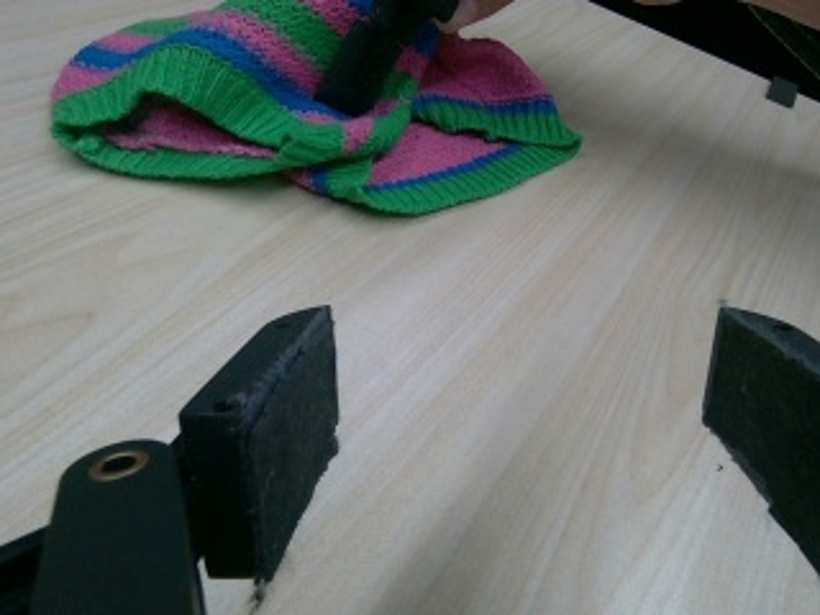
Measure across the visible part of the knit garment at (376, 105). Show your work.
Real size ≈ 22.9 cm
Opposite edges: (71, 61), (576, 134)
Size in pixels = √((576 − 71)² + (134 − 61)²) = 510 px
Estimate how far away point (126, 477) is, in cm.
6.3
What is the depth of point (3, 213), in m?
0.19
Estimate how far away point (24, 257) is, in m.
0.18
